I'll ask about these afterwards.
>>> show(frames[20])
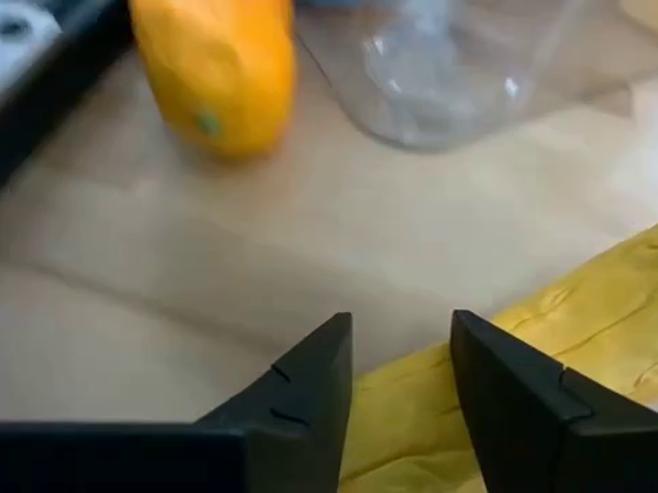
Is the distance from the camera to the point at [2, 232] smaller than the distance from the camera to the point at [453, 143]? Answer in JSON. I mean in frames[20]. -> {"result": true}
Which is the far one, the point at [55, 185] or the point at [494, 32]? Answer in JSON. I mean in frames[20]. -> {"result": "point at [494, 32]"}
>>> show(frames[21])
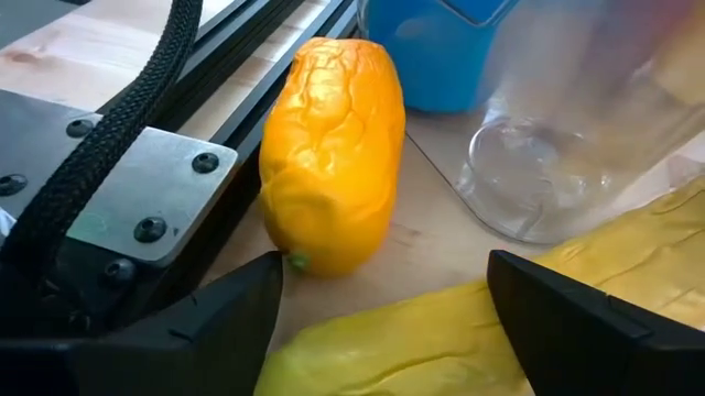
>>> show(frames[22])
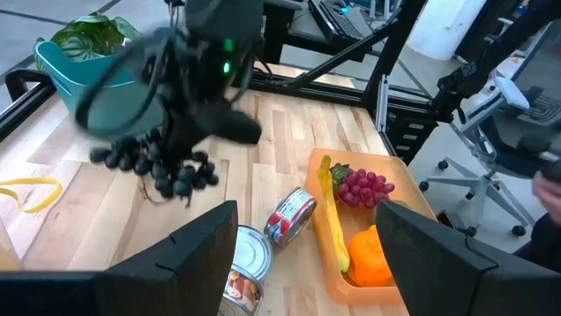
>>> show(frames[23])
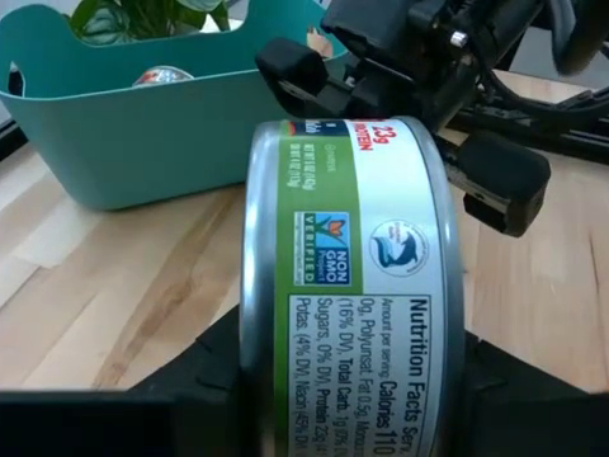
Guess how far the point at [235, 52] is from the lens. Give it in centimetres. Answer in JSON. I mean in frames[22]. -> {"result_cm": 26}
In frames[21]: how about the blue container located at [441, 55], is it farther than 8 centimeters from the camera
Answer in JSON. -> {"result": true}
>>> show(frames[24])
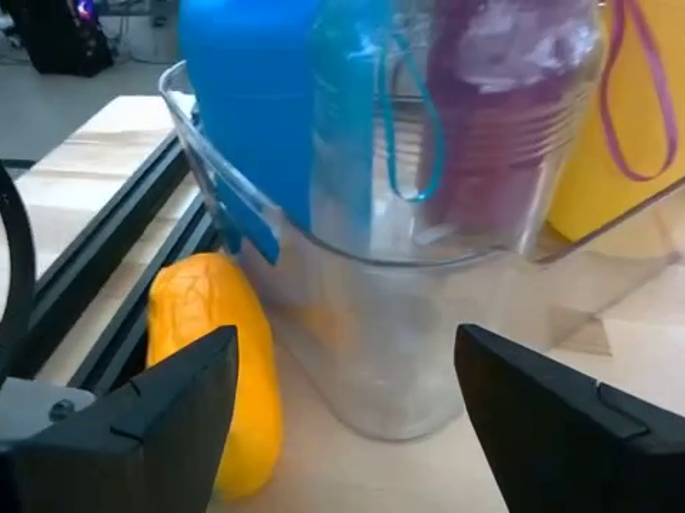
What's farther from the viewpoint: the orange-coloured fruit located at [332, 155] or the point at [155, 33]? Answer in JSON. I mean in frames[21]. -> {"result": "point at [155, 33]"}
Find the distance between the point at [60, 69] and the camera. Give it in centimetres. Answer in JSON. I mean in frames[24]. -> {"result_cm": 347}
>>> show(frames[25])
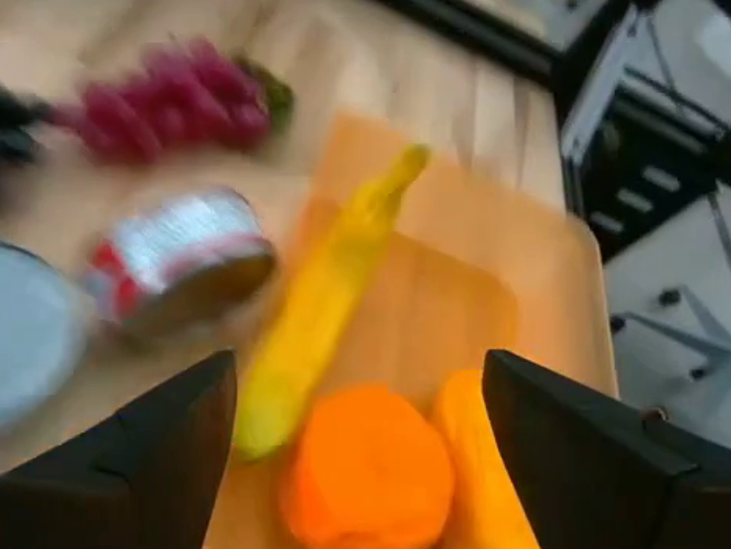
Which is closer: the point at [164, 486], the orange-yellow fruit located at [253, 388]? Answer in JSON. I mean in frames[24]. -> {"result": "point at [164, 486]"}
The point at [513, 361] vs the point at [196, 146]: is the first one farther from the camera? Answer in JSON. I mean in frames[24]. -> {"result": false}
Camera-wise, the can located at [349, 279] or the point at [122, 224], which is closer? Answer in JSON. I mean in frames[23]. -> {"result": "can located at [349, 279]"}
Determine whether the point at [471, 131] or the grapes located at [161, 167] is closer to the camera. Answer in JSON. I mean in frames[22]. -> {"result": "grapes located at [161, 167]"}
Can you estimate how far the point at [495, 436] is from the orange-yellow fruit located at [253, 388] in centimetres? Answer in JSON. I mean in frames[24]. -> {"result_cm": 9}
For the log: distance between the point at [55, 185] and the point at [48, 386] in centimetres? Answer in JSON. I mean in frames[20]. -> {"result_cm": 6}
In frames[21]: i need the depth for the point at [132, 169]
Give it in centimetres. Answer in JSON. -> {"result_cm": 12}
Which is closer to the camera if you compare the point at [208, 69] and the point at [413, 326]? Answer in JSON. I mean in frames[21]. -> {"result": "point at [413, 326]"}
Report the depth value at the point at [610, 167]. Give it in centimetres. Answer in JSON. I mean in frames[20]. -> {"result_cm": 16}
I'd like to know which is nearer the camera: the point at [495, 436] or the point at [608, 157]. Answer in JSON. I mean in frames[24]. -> {"result": "point at [495, 436]"}
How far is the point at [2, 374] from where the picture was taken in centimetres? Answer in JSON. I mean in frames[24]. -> {"result_cm": 13}
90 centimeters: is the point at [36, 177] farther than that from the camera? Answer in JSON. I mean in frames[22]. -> {"result": false}
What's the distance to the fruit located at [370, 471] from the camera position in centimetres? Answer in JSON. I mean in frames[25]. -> {"result_cm": 21}
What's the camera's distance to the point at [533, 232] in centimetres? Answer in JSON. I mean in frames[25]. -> {"result_cm": 35}
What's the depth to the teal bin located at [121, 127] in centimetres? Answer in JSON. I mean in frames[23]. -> {"result_cm": 28}
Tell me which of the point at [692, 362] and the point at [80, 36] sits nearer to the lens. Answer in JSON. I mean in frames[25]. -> {"result": "point at [80, 36]"}
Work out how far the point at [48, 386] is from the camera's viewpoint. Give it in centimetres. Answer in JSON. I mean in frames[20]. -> {"result_cm": 12}
